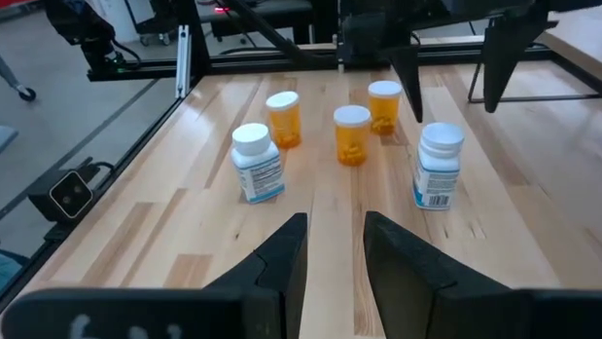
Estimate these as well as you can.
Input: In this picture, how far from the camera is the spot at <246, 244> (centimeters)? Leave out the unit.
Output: 32.7
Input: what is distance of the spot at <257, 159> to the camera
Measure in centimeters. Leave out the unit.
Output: 33.9
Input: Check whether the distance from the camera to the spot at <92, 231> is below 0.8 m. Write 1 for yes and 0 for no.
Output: 1
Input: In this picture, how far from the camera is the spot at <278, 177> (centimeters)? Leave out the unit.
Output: 37.0
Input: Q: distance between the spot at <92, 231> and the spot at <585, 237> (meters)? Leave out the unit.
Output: 0.512
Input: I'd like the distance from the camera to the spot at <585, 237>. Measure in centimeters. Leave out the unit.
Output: 29.3
